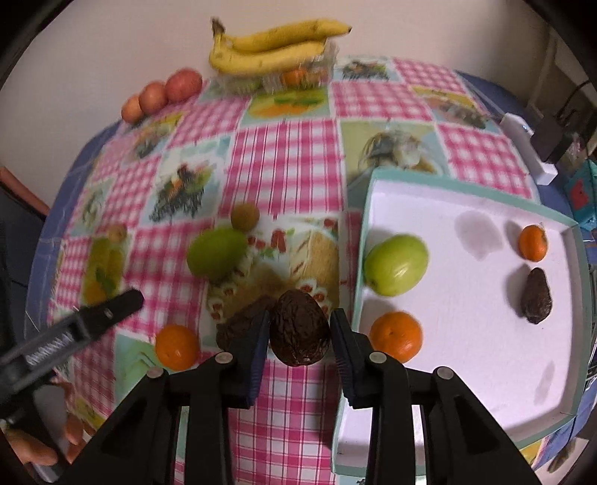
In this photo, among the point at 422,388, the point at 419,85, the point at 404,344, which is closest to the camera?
the point at 422,388

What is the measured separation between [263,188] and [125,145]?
0.36 m

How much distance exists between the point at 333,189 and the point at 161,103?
1.368ft

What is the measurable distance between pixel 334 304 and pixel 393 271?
0.175ft

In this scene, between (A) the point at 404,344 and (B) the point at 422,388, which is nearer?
(B) the point at 422,388

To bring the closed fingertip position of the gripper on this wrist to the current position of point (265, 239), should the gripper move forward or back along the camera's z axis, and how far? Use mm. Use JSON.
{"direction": "forward", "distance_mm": 63}

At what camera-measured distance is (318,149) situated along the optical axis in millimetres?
213

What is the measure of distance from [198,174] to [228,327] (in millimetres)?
183

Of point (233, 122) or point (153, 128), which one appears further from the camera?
point (153, 128)

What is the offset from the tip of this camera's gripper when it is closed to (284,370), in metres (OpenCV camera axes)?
(-0.010, 0.047, 0.024)

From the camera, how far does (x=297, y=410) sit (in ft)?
0.46

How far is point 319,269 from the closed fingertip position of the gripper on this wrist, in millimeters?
55

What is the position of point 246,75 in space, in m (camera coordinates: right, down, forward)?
(-0.069, -0.245, 0.233)

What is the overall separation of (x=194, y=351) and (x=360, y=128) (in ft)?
0.86

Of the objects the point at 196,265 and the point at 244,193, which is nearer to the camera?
the point at 196,265

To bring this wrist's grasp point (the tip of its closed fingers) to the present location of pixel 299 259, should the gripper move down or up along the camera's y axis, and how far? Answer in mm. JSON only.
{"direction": "up", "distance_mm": 34}

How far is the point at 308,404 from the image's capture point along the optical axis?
0.462 ft

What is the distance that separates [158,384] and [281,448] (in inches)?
5.14

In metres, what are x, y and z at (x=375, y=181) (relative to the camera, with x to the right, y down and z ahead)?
(0.064, -0.062, 0.173)

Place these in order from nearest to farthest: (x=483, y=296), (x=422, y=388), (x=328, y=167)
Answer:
(x=422, y=388) → (x=483, y=296) → (x=328, y=167)

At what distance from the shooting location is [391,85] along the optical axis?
9.80 inches

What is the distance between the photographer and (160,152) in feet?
0.88

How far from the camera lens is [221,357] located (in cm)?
7.6

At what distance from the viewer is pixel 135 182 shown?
0.26 meters

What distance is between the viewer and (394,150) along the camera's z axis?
7.76 inches

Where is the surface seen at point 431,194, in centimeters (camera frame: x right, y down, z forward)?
(11.7, -5.4, 16.9)

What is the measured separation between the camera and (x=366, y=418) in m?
0.13
